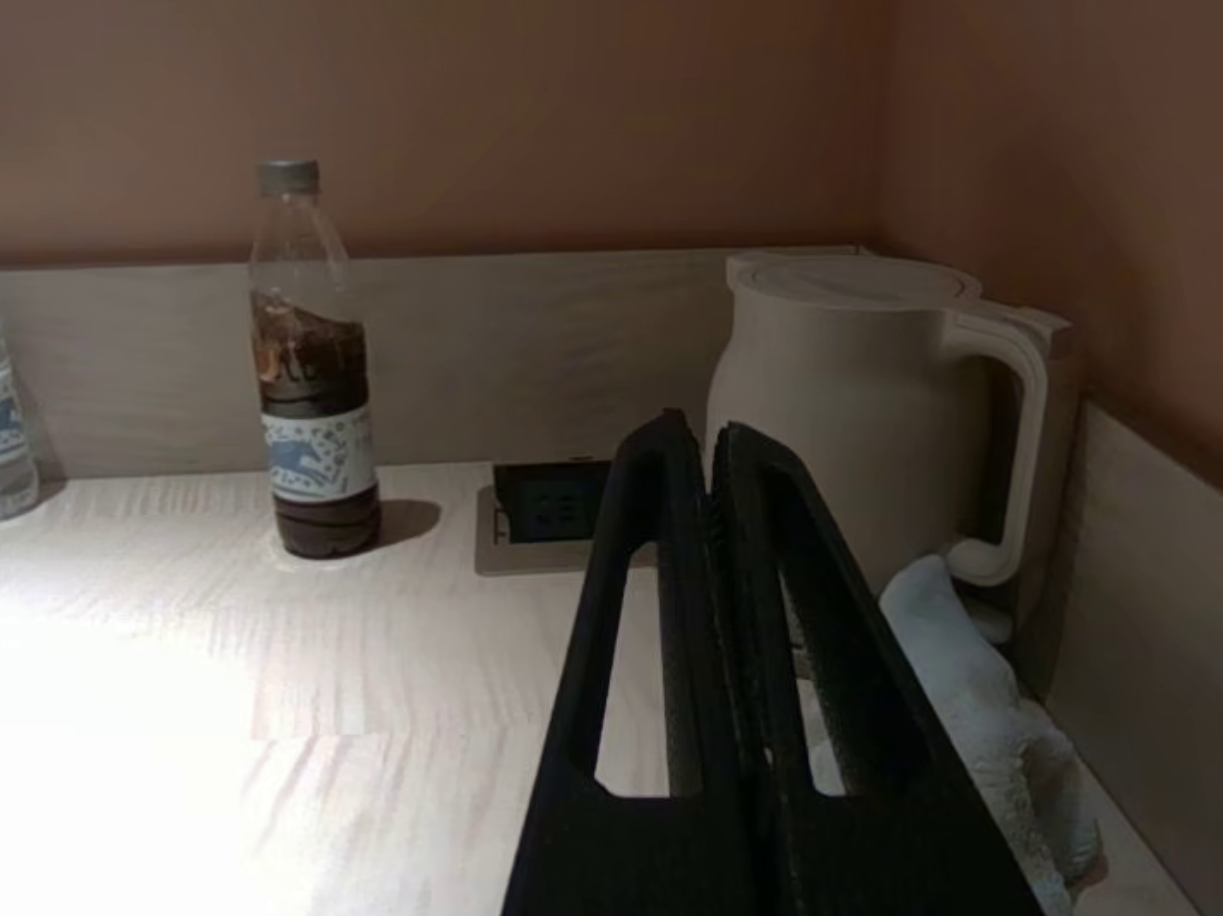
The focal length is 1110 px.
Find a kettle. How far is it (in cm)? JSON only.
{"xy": [864, 333], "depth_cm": 47.9}
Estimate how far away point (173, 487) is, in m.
0.770
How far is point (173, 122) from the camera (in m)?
0.706
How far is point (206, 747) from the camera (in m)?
0.502
